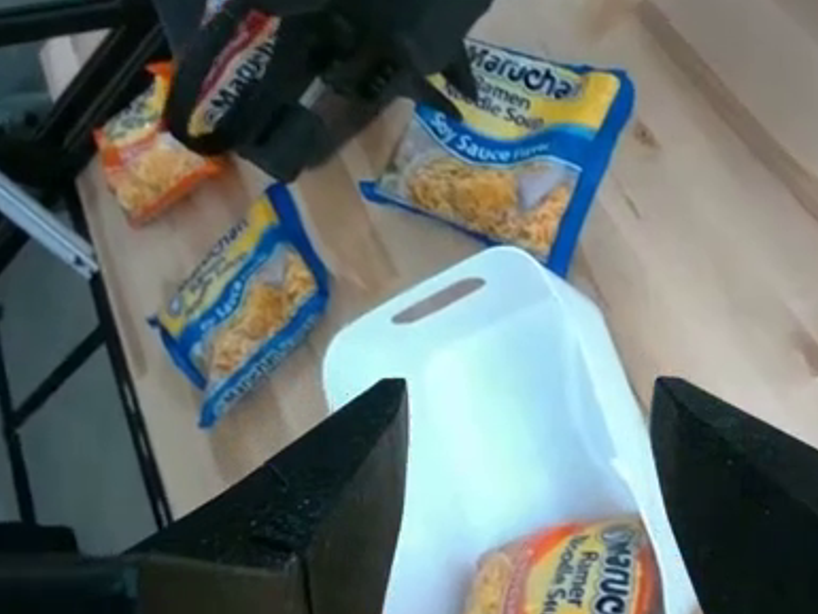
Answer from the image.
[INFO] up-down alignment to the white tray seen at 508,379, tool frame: down 12.7 cm
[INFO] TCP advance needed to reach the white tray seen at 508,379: 25.9 cm
